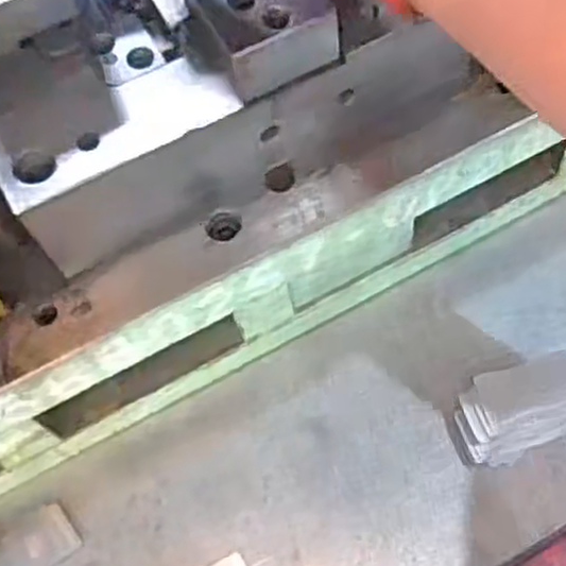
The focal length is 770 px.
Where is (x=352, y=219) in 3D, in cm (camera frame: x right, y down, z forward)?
(4.6, -4.0, 50.8)

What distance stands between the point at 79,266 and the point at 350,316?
0.701 feet

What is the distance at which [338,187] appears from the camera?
1.623ft

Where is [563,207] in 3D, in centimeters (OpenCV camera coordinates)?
(22.0, -5.9, 59.9)

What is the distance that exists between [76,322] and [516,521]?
1.045 feet

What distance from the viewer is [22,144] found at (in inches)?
17.48

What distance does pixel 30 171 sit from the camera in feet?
1.436

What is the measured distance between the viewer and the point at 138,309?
18.95 inches

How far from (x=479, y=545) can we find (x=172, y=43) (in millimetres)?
367

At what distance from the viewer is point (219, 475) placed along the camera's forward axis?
1.798 feet

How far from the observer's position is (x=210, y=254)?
49.4cm

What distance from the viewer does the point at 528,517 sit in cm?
51.3

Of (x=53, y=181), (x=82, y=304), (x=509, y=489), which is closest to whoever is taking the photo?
(x=53, y=181)

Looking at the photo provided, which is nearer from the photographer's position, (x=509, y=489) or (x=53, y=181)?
(x=53, y=181)

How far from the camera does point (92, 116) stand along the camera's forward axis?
17.72 inches

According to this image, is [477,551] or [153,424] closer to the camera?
[477,551]

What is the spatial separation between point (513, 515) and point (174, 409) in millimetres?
257

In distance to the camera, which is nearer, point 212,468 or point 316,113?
point 316,113

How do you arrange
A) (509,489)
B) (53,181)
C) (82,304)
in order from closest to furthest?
(53,181)
(82,304)
(509,489)

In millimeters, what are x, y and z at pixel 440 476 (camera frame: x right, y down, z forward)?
(112, 137, 529)

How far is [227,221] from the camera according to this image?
496 millimetres

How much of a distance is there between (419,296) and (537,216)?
113 millimetres

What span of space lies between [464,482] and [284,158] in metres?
0.250
